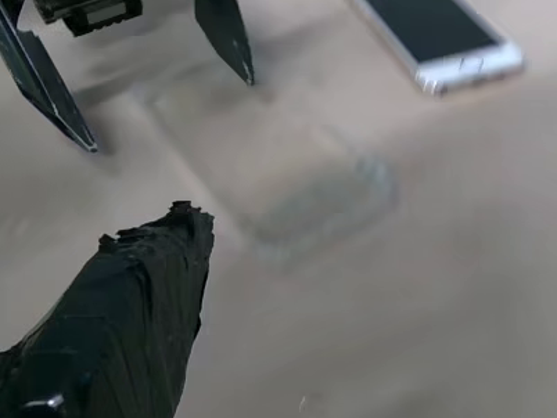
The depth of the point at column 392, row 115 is 23.6 cm.
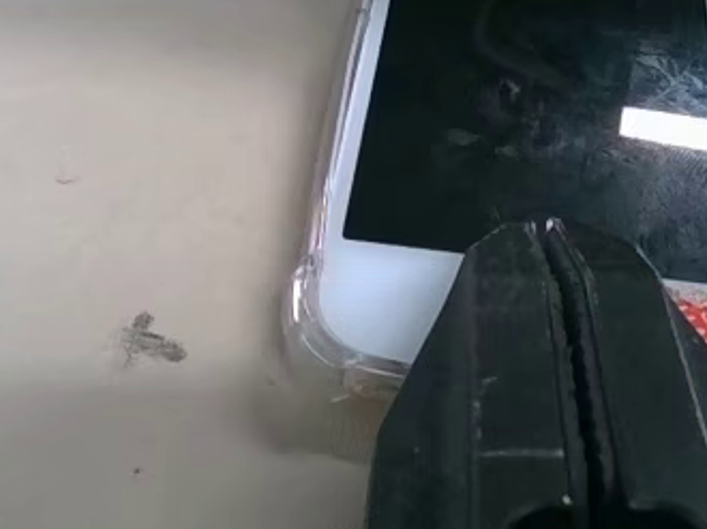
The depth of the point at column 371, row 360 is 9.7 cm.
